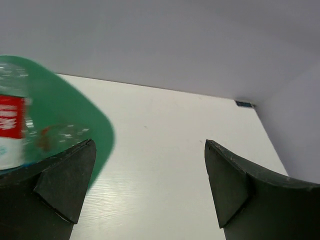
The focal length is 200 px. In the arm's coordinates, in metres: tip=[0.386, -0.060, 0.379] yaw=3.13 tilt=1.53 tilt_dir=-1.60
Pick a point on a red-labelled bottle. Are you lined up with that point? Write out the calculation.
Red-labelled bottle: pixel (10, 117)
Going straight down, the gripper lands at: (82, 222)
Offset right in the picture ≈ -0.131 m
Offset up in the picture ≈ 0.063 m
Picture right, in the arm's axes = (cos(yaw), sin(yaw)) = (cos(3.13), sin(3.13)) = (-1.000, 0.012)
Picture up, in the arm's axes = (-sin(yaw), cos(yaw)) = (-0.012, -1.000)
Move = offset right × picture right + offset up × picture up = -0.131 × (-1.000, 0.012) + 0.063 × (-0.012, -1.000) = (0.130, -0.065) m
Target = tip + move = (0.386, -0.060) + (0.130, -0.065) = (0.516, -0.125) m
Distance to move = √(0.130² + (-0.065)²) = 0.145 m
Lined up (within 0.02 m)? 0.145 ≥ 0.02, so no
